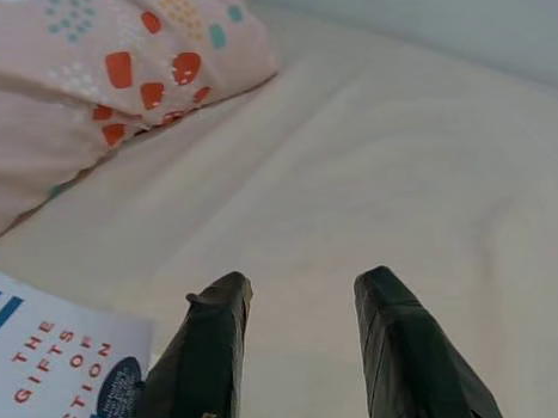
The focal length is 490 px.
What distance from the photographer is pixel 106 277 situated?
1.049ft

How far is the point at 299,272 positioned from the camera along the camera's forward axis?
13.57 inches

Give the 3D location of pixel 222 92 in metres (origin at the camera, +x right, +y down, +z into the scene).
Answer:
(-0.063, -0.128, 0.539)

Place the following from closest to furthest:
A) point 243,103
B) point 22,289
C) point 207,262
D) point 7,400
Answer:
point 7,400
point 22,289
point 207,262
point 243,103

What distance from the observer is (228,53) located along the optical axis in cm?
52.3

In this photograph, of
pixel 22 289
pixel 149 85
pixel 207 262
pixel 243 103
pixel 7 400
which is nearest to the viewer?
pixel 7 400

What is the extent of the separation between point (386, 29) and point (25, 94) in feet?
2.197

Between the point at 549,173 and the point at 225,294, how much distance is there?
0.500 meters

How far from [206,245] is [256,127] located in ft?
0.649

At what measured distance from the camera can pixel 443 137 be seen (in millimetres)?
542

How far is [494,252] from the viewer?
38.8 cm

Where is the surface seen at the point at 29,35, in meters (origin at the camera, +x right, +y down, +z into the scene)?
(-0.179, -0.125, 0.344)

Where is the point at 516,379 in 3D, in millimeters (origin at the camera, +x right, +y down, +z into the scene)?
(141, 102, 293)

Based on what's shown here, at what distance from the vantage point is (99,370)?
255 mm

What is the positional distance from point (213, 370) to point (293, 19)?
2.801ft

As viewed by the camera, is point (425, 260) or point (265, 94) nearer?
point (425, 260)

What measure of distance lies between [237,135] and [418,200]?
190 millimetres

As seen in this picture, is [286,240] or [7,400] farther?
[286,240]

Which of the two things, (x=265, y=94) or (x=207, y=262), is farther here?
(x=265, y=94)

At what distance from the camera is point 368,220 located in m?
0.407

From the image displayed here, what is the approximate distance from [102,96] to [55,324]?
7.79 inches

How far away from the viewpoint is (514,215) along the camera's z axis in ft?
1.420

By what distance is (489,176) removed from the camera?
1.592ft
